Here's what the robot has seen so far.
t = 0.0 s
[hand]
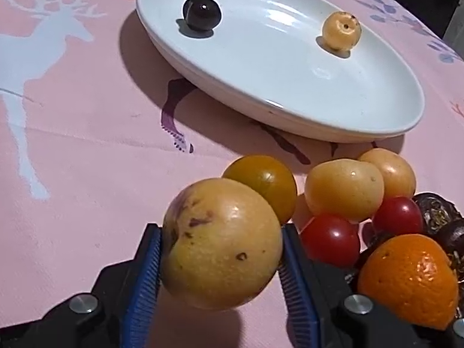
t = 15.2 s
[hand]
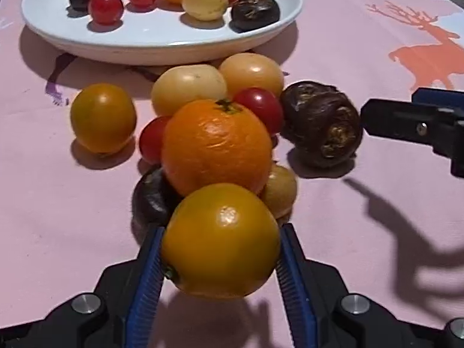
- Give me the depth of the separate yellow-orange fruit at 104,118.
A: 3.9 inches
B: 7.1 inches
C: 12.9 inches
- B
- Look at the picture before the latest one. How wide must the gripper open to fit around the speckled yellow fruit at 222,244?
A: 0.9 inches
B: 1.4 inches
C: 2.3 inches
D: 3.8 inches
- B
